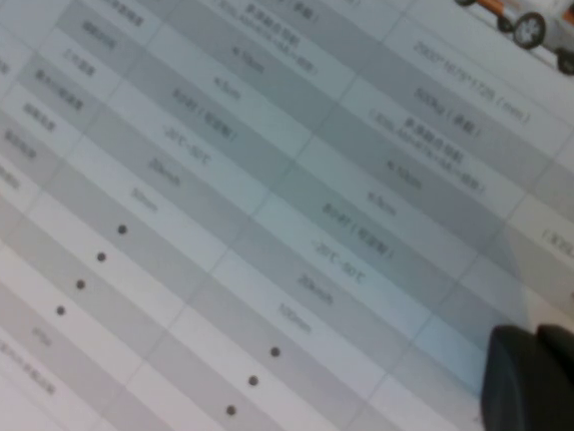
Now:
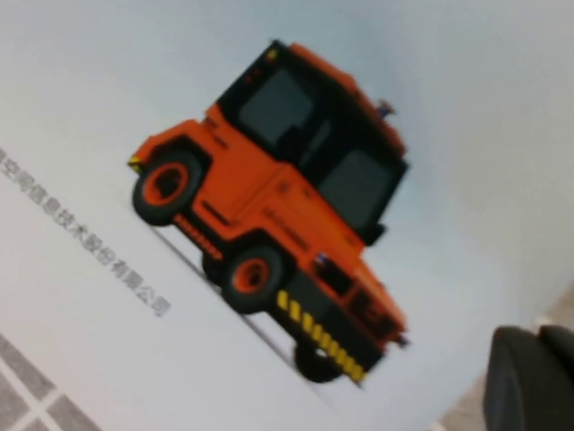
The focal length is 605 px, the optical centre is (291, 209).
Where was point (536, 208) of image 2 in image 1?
out of view
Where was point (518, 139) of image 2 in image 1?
out of view
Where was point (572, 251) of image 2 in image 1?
out of view
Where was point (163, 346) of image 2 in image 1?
out of view
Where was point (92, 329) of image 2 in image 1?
out of view
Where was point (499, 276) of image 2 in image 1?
out of view
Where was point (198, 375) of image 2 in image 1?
out of view
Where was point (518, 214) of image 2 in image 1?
out of view
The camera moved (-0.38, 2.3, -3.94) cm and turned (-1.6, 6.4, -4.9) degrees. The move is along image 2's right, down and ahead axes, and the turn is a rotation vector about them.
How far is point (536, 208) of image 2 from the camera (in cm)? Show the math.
In image 1: out of view, so can't triangulate
Depth: about 16.6 cm
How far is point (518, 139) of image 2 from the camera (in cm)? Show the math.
In image 1: out of view, so can't triangulate
Depth: about 16.6 cm
